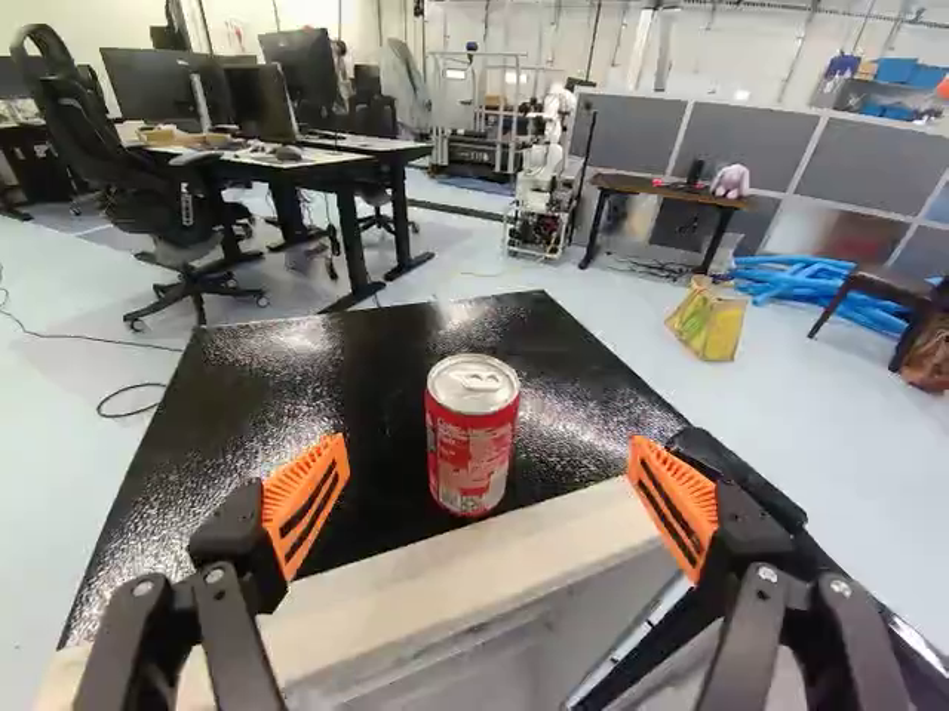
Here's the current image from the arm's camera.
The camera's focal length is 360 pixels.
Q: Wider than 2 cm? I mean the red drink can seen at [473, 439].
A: Yes.
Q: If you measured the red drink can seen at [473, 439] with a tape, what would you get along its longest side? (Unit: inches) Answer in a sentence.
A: Measured end to end, the red drink can seen at [473, 439] is approximately 4.5 in.
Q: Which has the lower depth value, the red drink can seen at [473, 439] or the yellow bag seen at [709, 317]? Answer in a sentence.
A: Between the red drink can seen at [473, 439] and the yellow bag seen at [709, 317], the one closer to the camera is the red drink can.
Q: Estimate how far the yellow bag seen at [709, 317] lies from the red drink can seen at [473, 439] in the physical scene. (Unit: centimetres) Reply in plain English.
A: Straight-line distance, the red drink can seen at [473, 439] to the yellow bag seen at [709, 317]: 207.8 cm.
